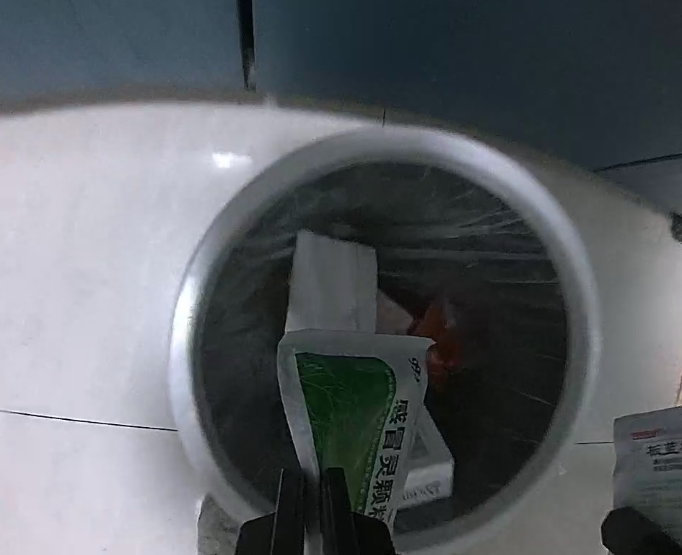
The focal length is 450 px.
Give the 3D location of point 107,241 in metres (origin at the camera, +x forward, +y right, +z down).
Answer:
(0.446, -0.257, -0.050)

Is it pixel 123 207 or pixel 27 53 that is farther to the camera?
pixel 123 207

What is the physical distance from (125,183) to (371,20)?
33.5cm

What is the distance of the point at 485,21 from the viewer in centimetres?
21.1

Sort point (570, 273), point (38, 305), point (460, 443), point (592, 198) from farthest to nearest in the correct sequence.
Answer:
point (592, 198), point (38, 305), point (460, 443), point (570, 273)

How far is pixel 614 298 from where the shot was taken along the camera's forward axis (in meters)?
0.557

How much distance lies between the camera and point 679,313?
23.12 inches

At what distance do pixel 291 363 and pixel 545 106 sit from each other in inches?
12.06

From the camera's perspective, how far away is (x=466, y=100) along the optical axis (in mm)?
345

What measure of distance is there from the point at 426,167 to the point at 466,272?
8.3 cm

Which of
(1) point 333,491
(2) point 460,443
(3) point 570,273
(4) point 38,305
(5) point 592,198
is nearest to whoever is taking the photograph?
(1) point 333,491

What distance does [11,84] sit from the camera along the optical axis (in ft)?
0.992

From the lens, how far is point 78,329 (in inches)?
17.34

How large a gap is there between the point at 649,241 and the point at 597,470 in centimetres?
36.8

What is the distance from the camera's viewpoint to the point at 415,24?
0.233 metres

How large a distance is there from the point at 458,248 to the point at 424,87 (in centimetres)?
14.6

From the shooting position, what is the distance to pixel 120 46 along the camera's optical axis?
27.0cm

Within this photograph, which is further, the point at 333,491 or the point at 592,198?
the point at 592,198

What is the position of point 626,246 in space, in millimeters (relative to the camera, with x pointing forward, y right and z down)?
(559, 421, -67)

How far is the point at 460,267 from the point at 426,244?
0.030m

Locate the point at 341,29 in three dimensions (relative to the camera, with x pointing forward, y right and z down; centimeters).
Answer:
(25.2, 0.3, -16.1)

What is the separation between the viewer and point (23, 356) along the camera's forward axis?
42.7cm

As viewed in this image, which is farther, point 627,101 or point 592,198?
point 592,198
